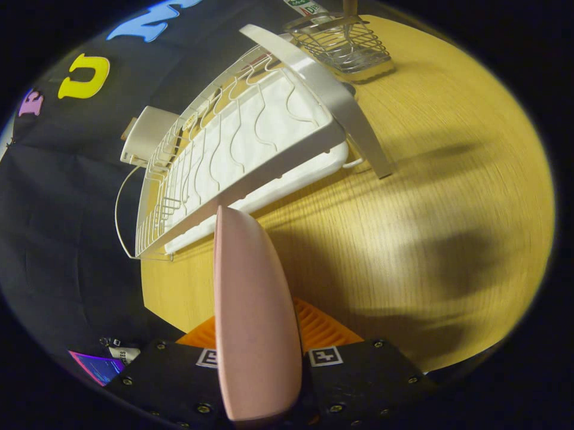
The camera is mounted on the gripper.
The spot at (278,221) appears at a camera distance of 7.0 in.
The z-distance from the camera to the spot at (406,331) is 3.4 in.
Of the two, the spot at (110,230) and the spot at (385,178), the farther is the spot at (110,230).
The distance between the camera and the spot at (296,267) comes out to 6.0 in.
